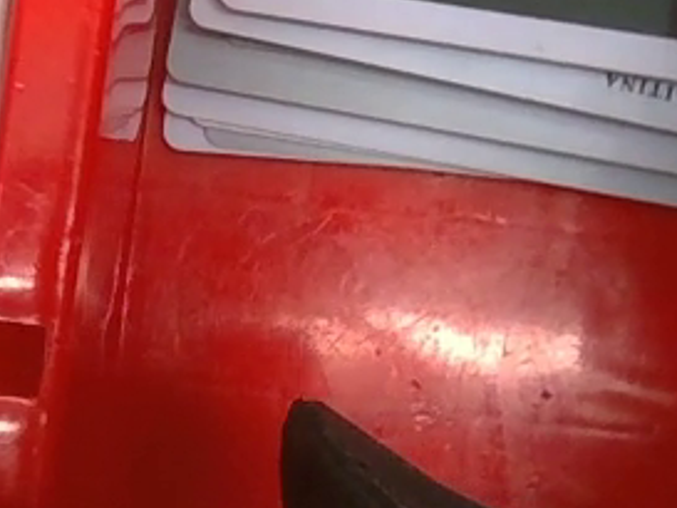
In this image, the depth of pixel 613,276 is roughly 189 mm.
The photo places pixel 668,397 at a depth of 190 mm.
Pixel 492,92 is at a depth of 174 mm.
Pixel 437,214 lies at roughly 186 mm from the camera.
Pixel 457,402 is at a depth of 186 mm.
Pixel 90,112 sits 103 mm from the camera.
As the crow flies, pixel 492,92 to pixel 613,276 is 38 mm.
